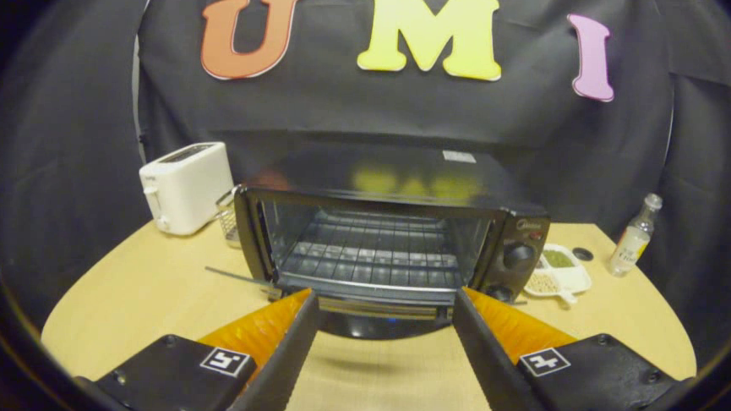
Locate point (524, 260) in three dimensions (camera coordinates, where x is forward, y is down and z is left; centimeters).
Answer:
(24.5, 6.9, -16.4)

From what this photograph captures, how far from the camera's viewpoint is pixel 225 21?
1.652 ft

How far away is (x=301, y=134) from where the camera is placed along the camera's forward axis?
63.9 centimetres

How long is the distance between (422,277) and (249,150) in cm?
56.9

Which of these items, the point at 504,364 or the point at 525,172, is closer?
the point at 504,364

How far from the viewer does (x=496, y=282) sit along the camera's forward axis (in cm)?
28.1

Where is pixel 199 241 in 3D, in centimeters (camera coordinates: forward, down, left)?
(47.1, 8.8, 33.8)

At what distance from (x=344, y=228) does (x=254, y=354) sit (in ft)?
1.277

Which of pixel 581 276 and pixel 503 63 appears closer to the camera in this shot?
pixel 581 276

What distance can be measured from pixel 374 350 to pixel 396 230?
245 millimetres

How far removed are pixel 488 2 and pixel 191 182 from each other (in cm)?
85.2

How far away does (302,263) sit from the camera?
1.217ft

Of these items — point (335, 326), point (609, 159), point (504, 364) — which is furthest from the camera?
point (609, 159)

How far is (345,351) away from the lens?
288mm

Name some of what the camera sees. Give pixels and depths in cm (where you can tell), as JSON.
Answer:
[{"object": "small bottle", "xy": [635, 238]}, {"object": "small white dish", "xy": [559, 271], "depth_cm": 37.3}, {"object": "wooden table", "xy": [121, 294]}, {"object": "white toaster", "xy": [186, 186], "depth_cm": 44.6}, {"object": "toaster oven", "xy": [382, 239], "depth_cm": 44.6}]

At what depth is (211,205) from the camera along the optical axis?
1.736 ft

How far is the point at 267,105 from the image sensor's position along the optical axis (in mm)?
614

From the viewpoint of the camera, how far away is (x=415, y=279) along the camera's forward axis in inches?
13.93
